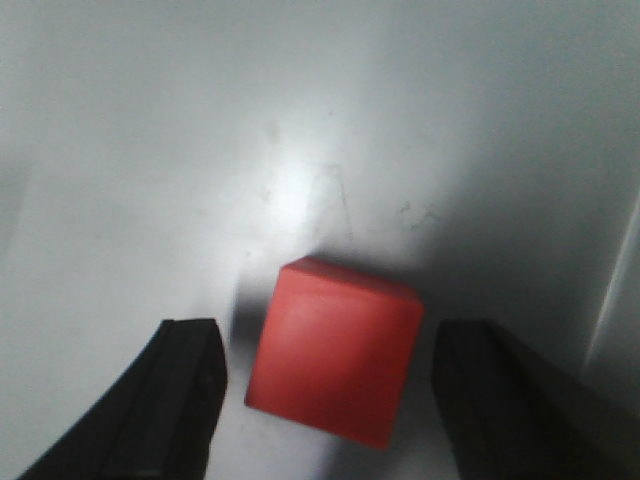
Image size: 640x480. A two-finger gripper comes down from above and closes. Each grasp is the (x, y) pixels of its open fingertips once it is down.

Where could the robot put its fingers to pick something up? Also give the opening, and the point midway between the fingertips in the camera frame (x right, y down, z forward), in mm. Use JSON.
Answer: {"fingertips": [[239, 307], [438, 364]], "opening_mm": 57, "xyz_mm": [5, 32, 138]}

